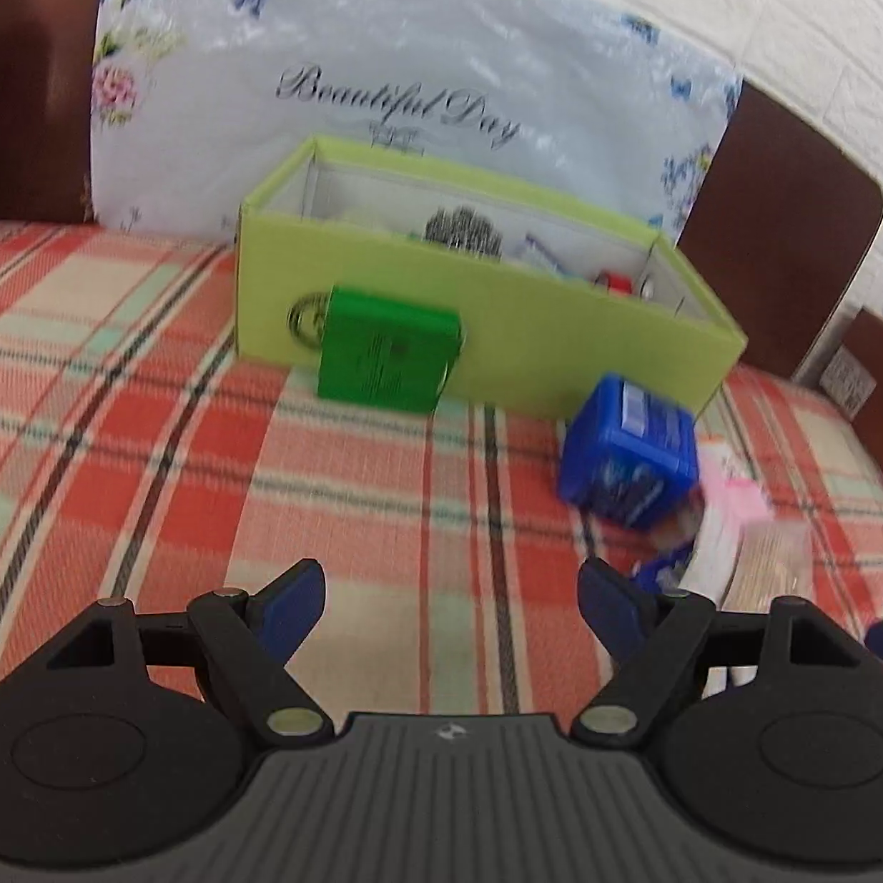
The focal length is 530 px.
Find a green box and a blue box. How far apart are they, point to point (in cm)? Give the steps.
Green box: at (385, 361), depth ≈ 25.2 cm
Blue box: at (629, 454), depth ≈ 23.4 cm
Difference across the image ≈ 12.1 cm
Depth difference = 25.2 − 23.4 = 1.8 cm
Total distance = √(difference across the image² + depth difference²) = √(12.1² + 1.8²) = 12.2 cm
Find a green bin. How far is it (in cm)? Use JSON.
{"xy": [529, 339], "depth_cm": 26.8}
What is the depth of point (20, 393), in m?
0.210
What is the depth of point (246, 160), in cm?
33.4
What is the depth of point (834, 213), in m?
0.360
